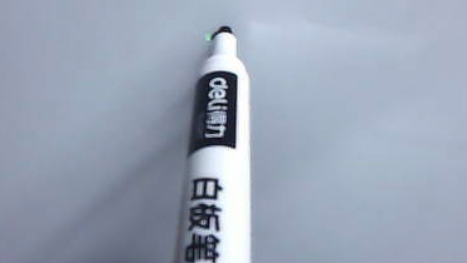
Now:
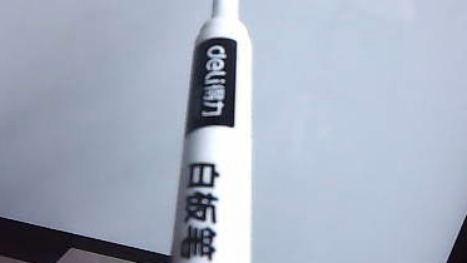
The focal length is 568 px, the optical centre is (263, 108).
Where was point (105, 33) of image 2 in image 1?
out of view
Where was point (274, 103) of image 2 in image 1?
out of view
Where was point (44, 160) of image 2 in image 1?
out of view
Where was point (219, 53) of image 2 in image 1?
moved
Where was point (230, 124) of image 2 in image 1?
moved
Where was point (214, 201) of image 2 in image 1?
moved
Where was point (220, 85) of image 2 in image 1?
moved
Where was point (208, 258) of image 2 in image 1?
moved
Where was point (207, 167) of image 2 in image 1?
moved
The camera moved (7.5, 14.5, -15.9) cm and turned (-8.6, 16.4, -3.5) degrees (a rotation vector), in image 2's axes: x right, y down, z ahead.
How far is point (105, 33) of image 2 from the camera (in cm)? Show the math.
In image 1: out of view, so can't triangulate
Depth ≈ 39.3 cm
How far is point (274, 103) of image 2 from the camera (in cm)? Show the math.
In image 1: out of view, so can't triangulate
Depth ≈ 39.8 cm
